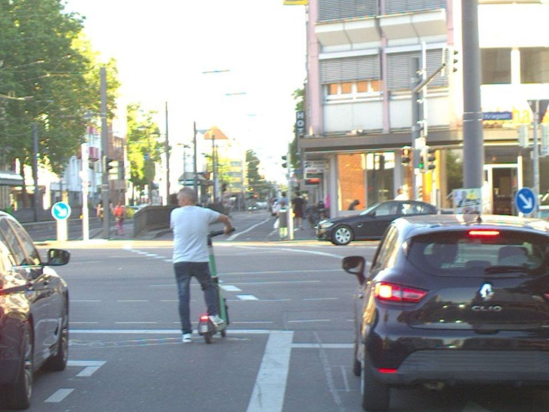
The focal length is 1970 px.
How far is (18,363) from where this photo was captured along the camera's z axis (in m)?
13.6

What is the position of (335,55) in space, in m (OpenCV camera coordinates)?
(2.27, -5.57, 73.53)

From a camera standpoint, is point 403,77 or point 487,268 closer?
point 487,268

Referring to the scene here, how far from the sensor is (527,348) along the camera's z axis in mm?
13847

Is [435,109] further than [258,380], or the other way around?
[435,109]

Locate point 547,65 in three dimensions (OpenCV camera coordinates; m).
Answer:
(10.27, -5.25, 74.62)

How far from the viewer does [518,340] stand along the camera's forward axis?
13825mm

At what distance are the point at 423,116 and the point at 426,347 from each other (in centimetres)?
5734

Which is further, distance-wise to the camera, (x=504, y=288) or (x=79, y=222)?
(x=79, y=222)

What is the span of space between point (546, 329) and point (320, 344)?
701 centimetres

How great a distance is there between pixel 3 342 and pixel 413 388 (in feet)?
9.49

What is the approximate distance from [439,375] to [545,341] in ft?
2.55

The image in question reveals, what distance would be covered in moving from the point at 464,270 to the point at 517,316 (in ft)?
1.93

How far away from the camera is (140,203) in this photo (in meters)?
67.5

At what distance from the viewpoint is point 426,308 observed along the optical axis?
14.0 metres

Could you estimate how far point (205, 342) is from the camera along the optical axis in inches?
806

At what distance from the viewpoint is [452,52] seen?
6946 cm

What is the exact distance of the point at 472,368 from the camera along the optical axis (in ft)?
45.4

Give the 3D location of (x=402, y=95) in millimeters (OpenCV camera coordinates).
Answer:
(4604, -3932, 71375)

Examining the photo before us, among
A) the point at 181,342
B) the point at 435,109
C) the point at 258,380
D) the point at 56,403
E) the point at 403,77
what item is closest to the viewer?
the point at 56,403

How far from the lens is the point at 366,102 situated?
239 ft

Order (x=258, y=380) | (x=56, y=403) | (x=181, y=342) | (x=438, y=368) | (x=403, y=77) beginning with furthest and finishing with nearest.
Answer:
(x=403, y=77)
(x=181, y=342)
(x=258, y=380)
(x=56, y=403)
(x=438, y=368)

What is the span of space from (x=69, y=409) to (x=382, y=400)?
7.74ft
